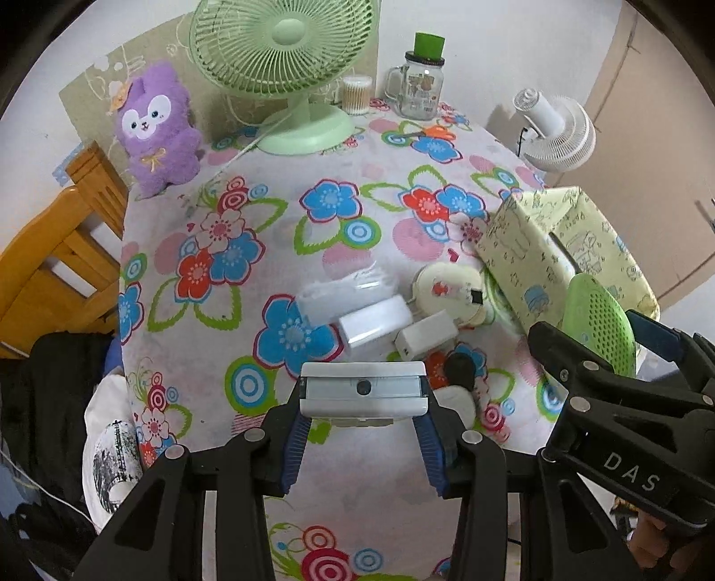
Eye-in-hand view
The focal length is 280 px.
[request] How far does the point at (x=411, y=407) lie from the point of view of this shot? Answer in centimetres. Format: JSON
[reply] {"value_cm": 8.7}
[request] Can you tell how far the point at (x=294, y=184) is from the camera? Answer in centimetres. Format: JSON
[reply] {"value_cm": 34.4}
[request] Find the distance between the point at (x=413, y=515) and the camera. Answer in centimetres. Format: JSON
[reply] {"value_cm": 19.4}
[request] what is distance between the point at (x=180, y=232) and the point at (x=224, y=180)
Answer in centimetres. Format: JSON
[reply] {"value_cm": 11.0}
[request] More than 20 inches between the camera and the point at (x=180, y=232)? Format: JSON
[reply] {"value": false}
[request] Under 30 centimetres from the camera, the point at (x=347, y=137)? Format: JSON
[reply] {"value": false}
